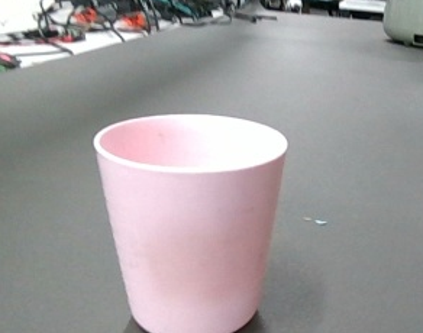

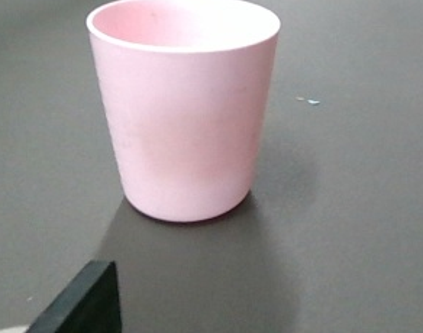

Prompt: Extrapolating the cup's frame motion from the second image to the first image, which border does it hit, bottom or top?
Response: bottom

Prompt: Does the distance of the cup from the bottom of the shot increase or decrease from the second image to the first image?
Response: decrease

